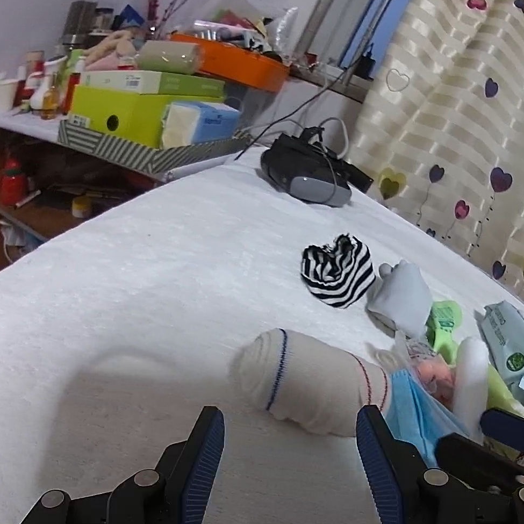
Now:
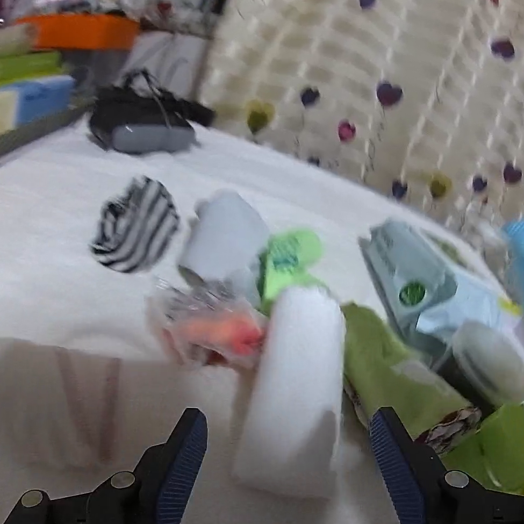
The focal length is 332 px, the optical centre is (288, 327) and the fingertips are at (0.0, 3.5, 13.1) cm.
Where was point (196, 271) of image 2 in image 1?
[393, 320]
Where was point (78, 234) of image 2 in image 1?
[283, 262]
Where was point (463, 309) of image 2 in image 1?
out of view
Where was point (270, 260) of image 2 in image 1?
[437, 321]
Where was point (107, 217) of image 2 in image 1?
[310, 257]
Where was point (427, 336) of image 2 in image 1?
out of view
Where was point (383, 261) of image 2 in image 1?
[496, 333]
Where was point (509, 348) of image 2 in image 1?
out of view
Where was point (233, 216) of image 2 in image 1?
[417, 284]
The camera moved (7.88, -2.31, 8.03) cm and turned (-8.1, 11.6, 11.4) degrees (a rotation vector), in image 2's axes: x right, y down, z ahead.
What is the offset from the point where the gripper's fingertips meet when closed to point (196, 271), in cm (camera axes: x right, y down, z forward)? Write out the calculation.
Match in image 1: (393, 320)
Lens distortion: small
With the camera's turn undone = (393, 320) rotated by (8.1, -11.6, -11.4) degrees = (316, 260)
Shift in x = 316 − 196 = 120 px
Pixels from centre = 316 − 288 = 28 px
Depth = (focal length × move right − pixels from centre × move ahead) / shift = (332 × 7.88 − 28 × 8.03) / 120 = (2616.16 − 224.84) / 120 = 2391.32 / 120 = 19.9 cm
Right of the camera ≈ -5.7 cm
Down from the camera ≈ -3.5 cm
Offset = (right, down, depth) − fingertips = (-5.7, -3.5, 19.9) − (0.0, 3.5, 13.1) = (-5.7, -7.0, 6.8) cm
Would closing now pinch that exact spot? no
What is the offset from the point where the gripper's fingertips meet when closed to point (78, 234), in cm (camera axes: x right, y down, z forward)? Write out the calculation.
Match in image 1: (283, 262)
Lens distortion: too large to triangulate
Depth ≈ 20.4 cm
Right of the camera ≈ -15.6 cm
Down from the camera ≈ -7.0 cm
Offset = (right, down, depth) − fingertips = (-15.6, -7.0, 20.4) − (0.0, 3.5, 13.1) = (-15.6, -10.5, 7.3) cm
Would closing now pinch that exact spot? no
